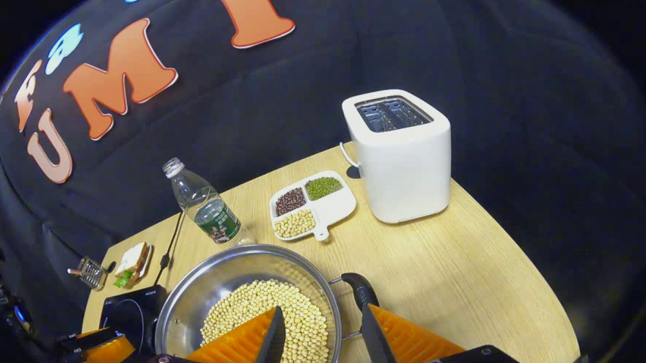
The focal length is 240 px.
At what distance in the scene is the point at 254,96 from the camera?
556 millimetres

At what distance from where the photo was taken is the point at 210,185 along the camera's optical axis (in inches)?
12.73

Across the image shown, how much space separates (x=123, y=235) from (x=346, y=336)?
0.912 meters

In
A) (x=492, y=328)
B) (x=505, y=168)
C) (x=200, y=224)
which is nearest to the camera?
(x=492, y=328)

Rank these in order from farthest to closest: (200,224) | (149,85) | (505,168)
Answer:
1. (505,168)
2. (149,85)
3. (200,224)

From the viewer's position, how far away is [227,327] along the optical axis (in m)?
0.238

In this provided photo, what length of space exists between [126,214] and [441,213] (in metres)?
0.923

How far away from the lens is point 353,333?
205 millimetres

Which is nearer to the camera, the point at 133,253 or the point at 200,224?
the point at 200,224

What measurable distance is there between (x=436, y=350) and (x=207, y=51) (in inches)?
26.69

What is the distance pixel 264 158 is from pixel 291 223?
0.346 m

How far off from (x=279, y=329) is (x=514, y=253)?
0.976 feet

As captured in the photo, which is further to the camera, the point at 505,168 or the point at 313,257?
the point at 505,168

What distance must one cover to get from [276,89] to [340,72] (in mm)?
175

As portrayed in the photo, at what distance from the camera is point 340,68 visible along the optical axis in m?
0.559

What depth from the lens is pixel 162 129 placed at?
1.724ft

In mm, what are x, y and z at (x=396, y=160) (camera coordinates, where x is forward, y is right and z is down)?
(264, 85, -29)

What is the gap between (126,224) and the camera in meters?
0.627

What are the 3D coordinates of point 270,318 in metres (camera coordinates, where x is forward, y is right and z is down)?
(0.115, -0.032, 0.092)

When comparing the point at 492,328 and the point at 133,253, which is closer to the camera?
the point at 492,328

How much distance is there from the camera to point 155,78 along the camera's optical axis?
1.427ft

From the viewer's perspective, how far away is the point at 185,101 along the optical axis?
0.510 metres

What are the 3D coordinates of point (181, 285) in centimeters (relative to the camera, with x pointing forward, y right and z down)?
(26.4, -20.7, 16.5)
